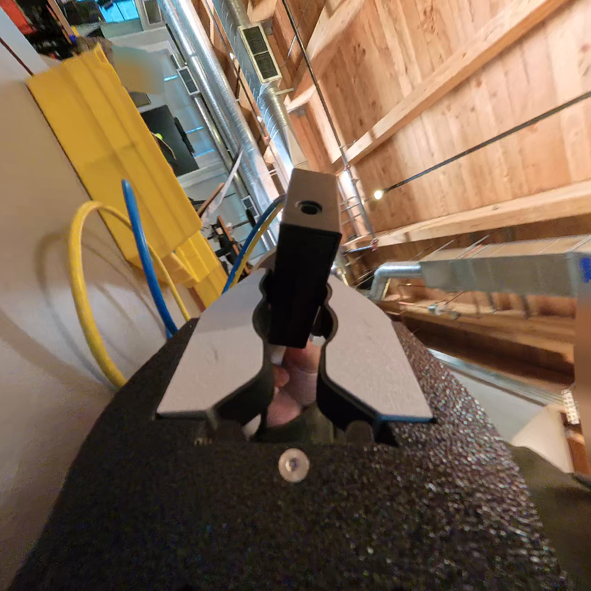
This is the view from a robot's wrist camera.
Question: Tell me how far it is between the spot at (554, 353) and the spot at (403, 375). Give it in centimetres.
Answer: 365.1 cm.

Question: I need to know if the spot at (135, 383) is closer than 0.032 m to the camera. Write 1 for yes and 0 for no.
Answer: 0

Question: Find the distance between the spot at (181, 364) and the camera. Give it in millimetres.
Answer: 75 mm.

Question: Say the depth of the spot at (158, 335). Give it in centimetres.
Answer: 27.6 cm.

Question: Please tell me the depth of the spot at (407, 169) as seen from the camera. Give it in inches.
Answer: 121.2 in.

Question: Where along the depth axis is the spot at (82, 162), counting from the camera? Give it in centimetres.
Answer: 31.0 cm.

